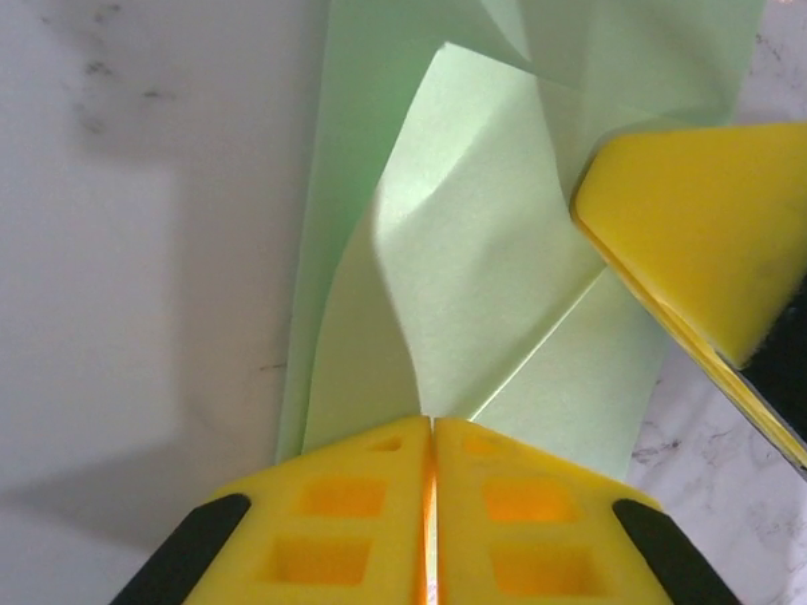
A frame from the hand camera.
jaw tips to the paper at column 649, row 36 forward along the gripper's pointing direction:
0.035 meters
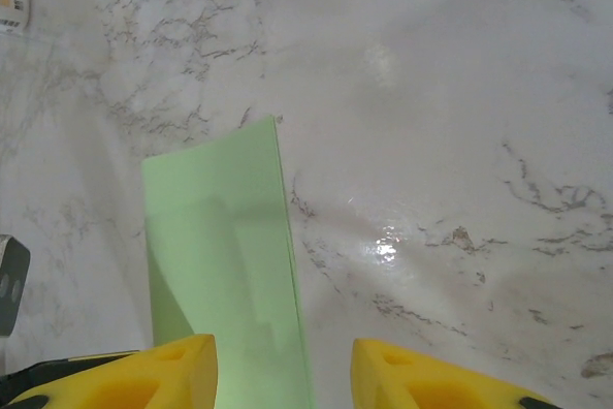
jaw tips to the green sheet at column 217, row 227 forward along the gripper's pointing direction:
0.104 meters
